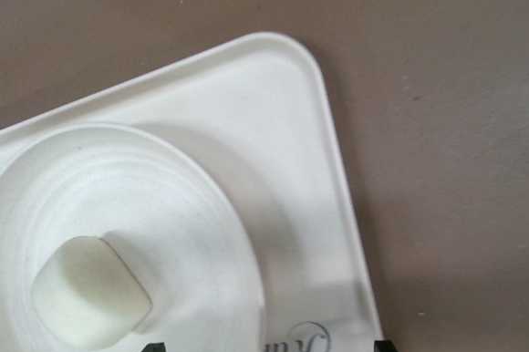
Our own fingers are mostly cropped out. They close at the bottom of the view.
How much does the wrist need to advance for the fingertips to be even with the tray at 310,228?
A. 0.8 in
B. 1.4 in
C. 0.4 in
B
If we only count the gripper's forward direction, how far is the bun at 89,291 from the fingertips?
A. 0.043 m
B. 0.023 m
B
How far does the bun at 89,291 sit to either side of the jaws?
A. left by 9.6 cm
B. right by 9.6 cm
A
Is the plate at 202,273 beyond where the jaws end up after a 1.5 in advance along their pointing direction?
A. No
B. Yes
B
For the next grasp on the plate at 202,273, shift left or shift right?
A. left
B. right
A
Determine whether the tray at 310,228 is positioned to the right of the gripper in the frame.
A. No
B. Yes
B
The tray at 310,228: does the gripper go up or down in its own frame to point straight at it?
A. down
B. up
B
